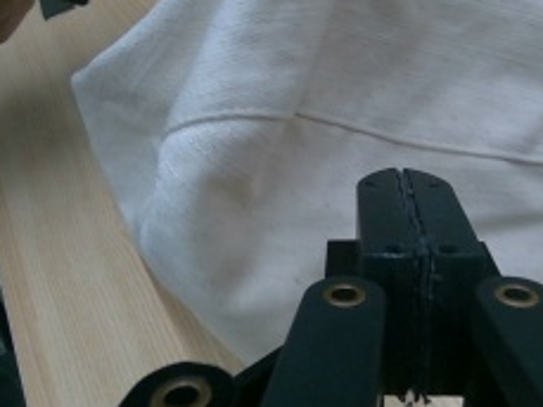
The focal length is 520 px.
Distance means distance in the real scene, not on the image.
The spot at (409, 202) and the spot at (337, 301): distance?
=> 1.3 in.
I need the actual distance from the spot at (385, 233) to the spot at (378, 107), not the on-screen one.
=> 4.4 in.
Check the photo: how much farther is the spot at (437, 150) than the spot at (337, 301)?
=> 4.3 in.
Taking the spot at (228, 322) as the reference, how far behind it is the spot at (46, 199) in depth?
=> 3.3 in.
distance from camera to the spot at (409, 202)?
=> 3.8 in.
